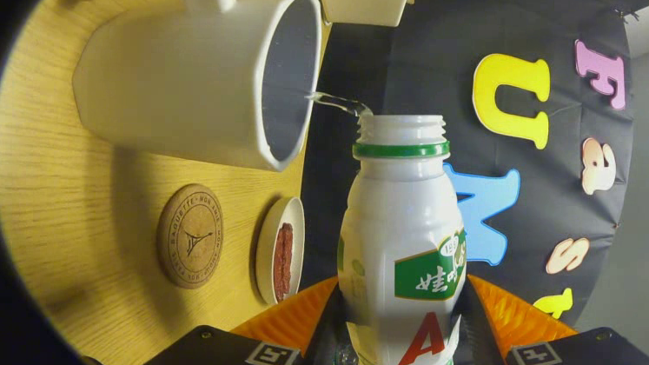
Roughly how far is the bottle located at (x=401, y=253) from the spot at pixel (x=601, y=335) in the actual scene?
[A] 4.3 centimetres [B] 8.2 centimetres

[B]

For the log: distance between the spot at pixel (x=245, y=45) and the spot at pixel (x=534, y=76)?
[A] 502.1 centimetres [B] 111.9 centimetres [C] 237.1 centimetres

[B]

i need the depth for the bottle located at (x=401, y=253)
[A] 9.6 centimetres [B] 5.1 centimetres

[A]

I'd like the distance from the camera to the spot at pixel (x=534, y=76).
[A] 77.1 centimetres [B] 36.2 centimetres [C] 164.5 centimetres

[A]

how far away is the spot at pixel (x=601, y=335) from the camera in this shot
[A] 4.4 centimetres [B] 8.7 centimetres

[A]

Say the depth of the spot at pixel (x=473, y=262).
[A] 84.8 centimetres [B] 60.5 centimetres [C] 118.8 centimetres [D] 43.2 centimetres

[A]

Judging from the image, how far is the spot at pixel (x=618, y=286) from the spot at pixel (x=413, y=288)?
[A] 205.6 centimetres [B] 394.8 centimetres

[A]

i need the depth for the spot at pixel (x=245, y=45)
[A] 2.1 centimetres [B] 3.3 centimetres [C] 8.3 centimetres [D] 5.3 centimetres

[C]

